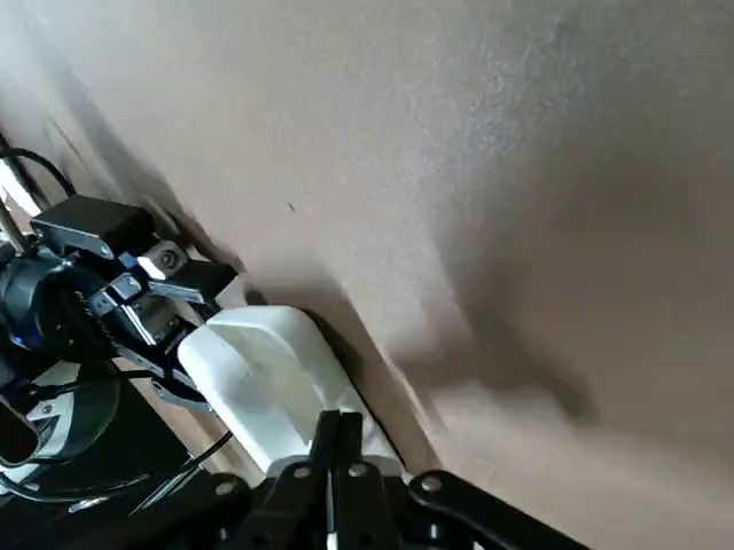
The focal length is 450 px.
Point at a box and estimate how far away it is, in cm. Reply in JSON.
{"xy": [264, 366], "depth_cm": 17.2}
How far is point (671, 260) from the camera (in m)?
0.07
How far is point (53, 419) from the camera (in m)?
0.32
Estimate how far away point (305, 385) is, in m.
0.17
